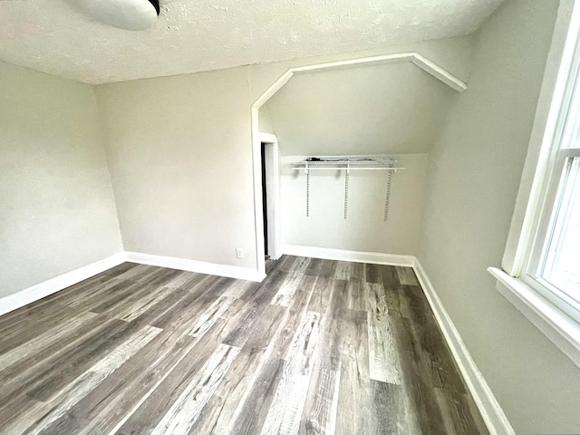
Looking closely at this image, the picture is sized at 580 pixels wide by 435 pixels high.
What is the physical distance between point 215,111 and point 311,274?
222 cm

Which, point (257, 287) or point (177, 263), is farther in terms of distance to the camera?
point (177, 263)

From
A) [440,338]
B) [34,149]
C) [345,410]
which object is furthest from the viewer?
[34,149]

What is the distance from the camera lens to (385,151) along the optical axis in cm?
291

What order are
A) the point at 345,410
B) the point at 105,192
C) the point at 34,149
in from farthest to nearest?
1. the point at 105,192
2. the point at 34,149
3. the point at 345,410

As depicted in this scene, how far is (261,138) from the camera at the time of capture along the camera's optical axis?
2.70 m

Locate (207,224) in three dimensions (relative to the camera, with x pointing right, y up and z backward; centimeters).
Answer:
(-103, -8, -283)

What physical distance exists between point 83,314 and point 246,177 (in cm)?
206

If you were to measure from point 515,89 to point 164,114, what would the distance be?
10.0ft

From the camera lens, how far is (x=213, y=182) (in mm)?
2670

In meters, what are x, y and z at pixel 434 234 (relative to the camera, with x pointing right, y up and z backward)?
(1.51, -0.17, -2.38)

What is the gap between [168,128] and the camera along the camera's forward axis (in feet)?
8.79

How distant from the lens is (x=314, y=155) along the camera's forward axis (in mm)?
3205

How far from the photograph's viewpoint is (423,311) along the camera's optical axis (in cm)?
219

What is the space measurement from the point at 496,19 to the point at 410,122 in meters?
1.11

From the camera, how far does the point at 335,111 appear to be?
253 cm

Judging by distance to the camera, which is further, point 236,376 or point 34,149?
point 34,149

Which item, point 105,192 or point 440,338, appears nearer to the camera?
point 440,338

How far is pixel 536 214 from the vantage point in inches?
42.4

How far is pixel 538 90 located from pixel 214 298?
279 centimetres

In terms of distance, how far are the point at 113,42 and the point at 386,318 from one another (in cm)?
324

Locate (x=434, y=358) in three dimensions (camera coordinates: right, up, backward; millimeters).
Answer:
(1049, -1022, -1655)

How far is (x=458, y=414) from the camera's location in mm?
1287
